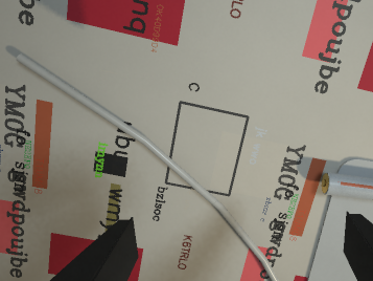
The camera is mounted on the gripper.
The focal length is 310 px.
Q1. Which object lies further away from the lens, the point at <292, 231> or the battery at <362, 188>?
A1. point at <292, 231>

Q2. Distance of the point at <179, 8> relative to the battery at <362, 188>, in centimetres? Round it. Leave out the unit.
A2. 15

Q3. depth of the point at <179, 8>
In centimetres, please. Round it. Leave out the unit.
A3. 18

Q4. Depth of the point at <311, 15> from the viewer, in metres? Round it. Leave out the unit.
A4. 0.17

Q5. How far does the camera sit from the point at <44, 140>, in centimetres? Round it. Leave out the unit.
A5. 22

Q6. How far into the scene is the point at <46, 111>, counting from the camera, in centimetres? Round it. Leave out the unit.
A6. 21

